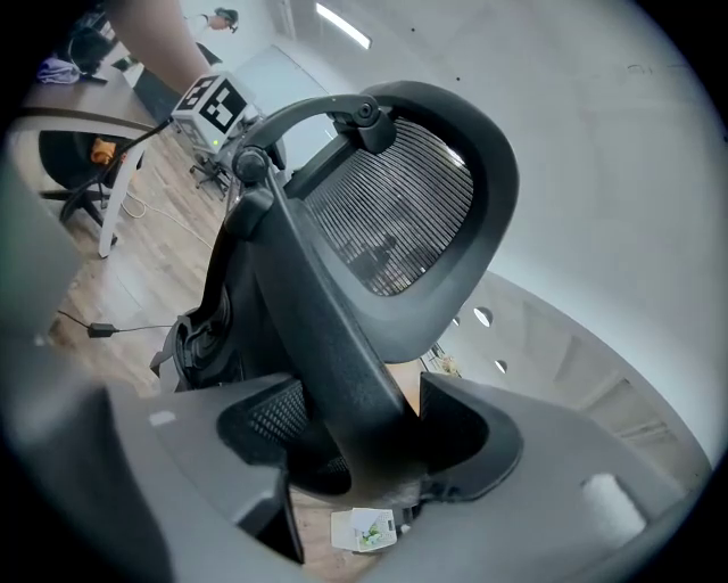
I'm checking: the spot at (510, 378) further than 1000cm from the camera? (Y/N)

N.

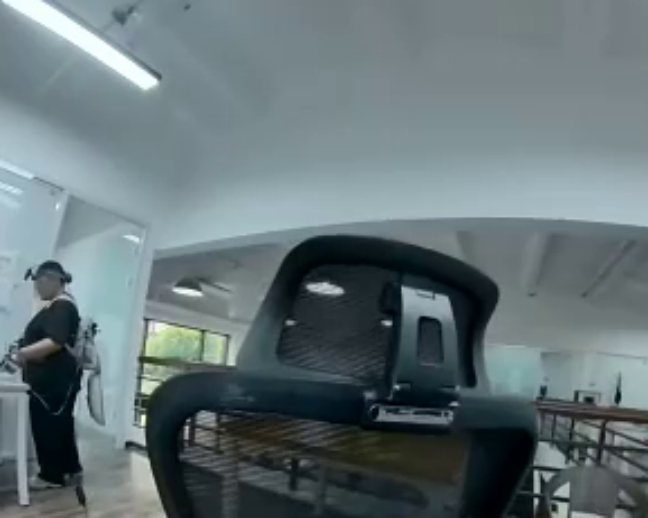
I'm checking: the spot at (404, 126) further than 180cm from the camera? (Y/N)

Y.

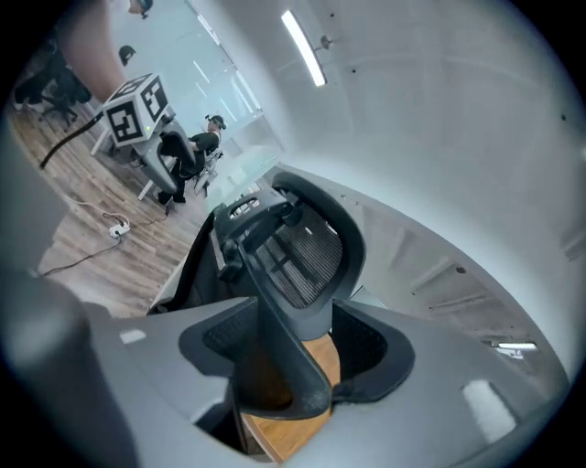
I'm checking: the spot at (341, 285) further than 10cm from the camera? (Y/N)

Y.

